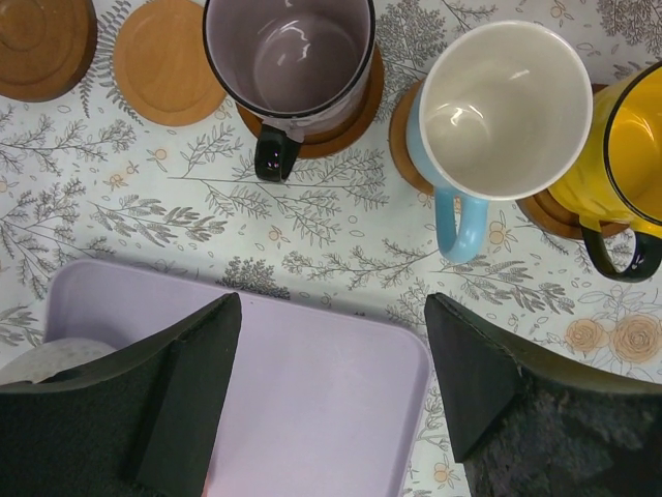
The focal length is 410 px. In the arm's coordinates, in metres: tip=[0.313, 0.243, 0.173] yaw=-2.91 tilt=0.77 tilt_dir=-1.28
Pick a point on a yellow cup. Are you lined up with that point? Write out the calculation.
Yellow cup: at (612, 183)
Going straight down, the gripper lands at: (348, 255)
Error right in the image: about 0.141 m
Error up in the image: about 0.047 m
Image right, in the arm's axes = (cos(yaw), sin(yaw)) = (cos(-2.91), sin(-2.91)) = (-0.973, -0.230)
Image up, in the arm's axes = (-sin(yaw), cos(yaw)) = (0.230, -0.973)
Move = error right * image right + error up * image up = 0.141 * (-0.973, -0.230) + 0.047 * (0.230, -0.973) = (-0.126, -0.078) m
Goal = tip + move = (0.313, 0.243) + (-0.126, -0.078) = (0.187, 0.165) m
Length of the move = sqrt((-0.126)^2 + (-0.078)^2) = 0.148 m
Lined up (within 0.02 m)? 0.148 >= 0.02, so no
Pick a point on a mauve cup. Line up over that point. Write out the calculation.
Mauve cup: at (293, 59)
Going straight down, the gripper lands at: (348, 255)
Error right in the image: about -0.038 m
Error up in the image: about 0.139 m
Image right, in the arm's axes = (cos(yaw), sin(yaw)) = (cos(-2.91), sin(-2.91)) = (-0.973, -0.230)
Image up, in the arm's axes = (-sin(yaw), cos(yaw)) = (0.230, -0.973)
Move = error right * image right + error up * image up = -0.038 * (-0.973, -0.230) + 0.139 * (0.230, -0.973) = (0.069, -0.127) m
Goal = tip + move = (0.313, 0.243) + (0.069, -0.127) = (0.382, 0.116) m
Length of the move = sqrt(0.069^2 + (-0.127)^2) = 0.145 m
Lined up before the move (within 0.02 m)? 0.145 >= 0.02, so no
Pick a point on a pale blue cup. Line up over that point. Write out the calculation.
Pale blue cup: at (500, 119)
Going straight down, the gripper lands at: (348, 255)
Error right in the image: about 0.104 m
Error up in the image: about 0.095 m
Image right, in the arm's axes = (cos(yaw), sin(yaw)) = (cos(-2.91), sin(-2.91)) = (-0.973, -0.230)
Image up, in the arm's axes = (-sin(yaw), cos(yaw)) = (0.230, -0.973)
Move = error right * image right + error up * image up = 0.104 * (-0.973, -0.230) + 0.095 * (0.230, -0.973) = (-0.079, -0.116) m
Goal = tip + move = (0.313, 0.243) + (-0.079, -0.116) = (0.234, 0.127) m
Length of the move = sqrt((-0.079)^2 + (-0.116)^2) = 0.140 m
Lined up before the move (within 0.02 m)? 0.140 >= 0.02, so no
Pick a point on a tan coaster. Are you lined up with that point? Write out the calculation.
Tan coaster: at (323, 144)
Going straight down, the gripper lands at: (348, 255)
Error right in the image: about -0.018 m
Error up in the image: about 0.081 m
Image right, in the arm's axes = (cos(yaw), sin(yaw)) = (cos(-2.91), sin(-2.91)) = (-0.973, -0.230)
Image up, in the arm's axes = (-sin(yaw), cos(yaw)) = (0.230, -0.973)
Move = error right * image right + error up * image up = -0.018 * (-0.973, -0.230) + 0.081 * (0.230, -0.973) = (0.036, -0.075) m
Goal = tip + move = (0.313, 0.243) + (0.036, -0.075) = (0.349, 0.168) m
Length of the move = sqrt(0.036^2 + (-0.075)^2) = 0.083 m
Lined up (within 0.02 m)? 0.083 >= 0.02, so no
